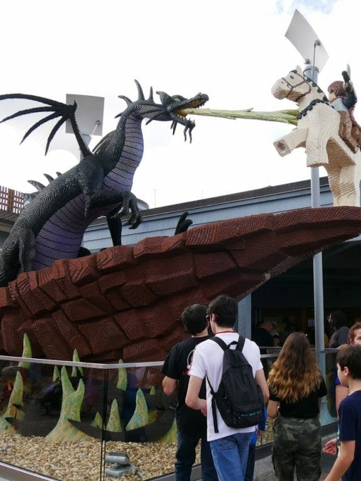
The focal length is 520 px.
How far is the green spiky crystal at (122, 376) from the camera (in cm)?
378.1
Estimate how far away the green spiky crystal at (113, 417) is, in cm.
370.3
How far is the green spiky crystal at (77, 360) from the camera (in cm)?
392.0
